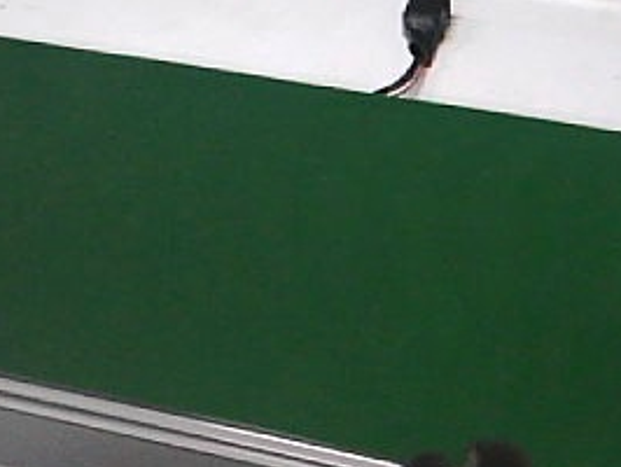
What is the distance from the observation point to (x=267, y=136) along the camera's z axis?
0.434 meters

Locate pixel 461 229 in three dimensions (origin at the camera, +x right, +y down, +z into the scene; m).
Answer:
(0.051, -0.001, 0.391)

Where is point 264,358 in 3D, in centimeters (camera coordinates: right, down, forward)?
(-1.4, 4.0, 37.1)

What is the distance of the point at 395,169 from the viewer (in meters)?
0.413

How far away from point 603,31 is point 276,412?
0.284 metres

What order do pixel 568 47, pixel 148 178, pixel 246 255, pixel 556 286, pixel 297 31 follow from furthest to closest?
pixel 297 31 → pixel 568 47 → pixel 148 178 → pixel 246 255 → pixel 556 286

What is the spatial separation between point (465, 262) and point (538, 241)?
0.085ft

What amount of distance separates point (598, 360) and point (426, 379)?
54mm

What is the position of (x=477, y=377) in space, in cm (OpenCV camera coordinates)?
(5.2, 4.5, 35.3)

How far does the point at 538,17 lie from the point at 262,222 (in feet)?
0.726

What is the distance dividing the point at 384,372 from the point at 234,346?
50mm

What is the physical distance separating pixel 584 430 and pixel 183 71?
22.1 centimetres

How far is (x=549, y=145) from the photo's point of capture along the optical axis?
40.7 cm

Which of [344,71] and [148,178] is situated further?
[344,71]

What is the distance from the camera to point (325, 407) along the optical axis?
356 millimetres

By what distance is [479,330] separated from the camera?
0.364 metres

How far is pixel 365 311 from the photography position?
0.376 metres

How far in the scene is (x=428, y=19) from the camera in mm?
549

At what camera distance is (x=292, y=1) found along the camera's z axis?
0.592 meters

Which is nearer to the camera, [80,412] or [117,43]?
[80,412]

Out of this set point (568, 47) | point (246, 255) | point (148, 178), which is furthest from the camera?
point (568, 47)

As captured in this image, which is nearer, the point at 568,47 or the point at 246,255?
the point at 246,255

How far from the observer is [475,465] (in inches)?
4.35
